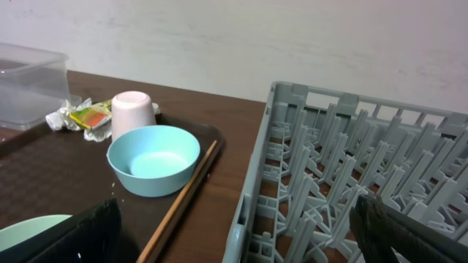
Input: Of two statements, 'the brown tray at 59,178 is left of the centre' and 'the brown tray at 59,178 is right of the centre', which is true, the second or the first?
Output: The first
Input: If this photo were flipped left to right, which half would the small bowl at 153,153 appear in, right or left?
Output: Right
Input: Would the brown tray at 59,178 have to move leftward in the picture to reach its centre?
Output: No
